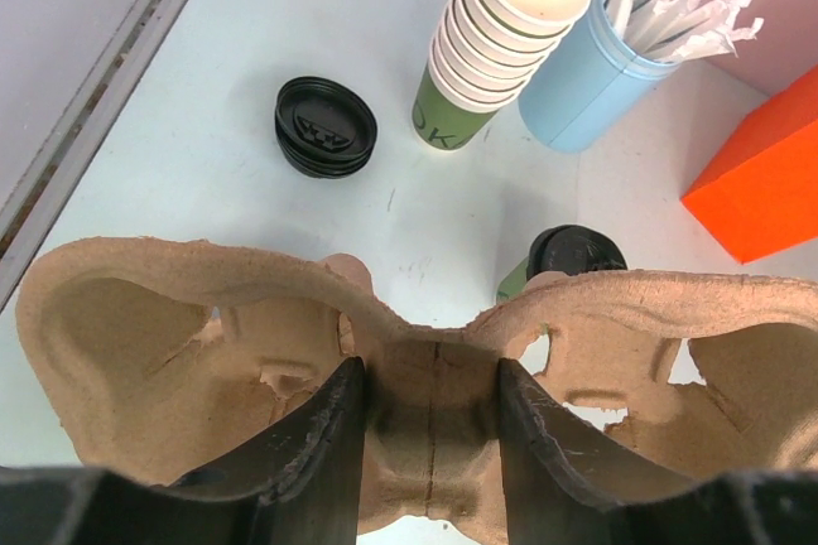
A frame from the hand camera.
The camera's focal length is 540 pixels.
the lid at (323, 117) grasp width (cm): 9.4
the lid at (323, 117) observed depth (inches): 19.5
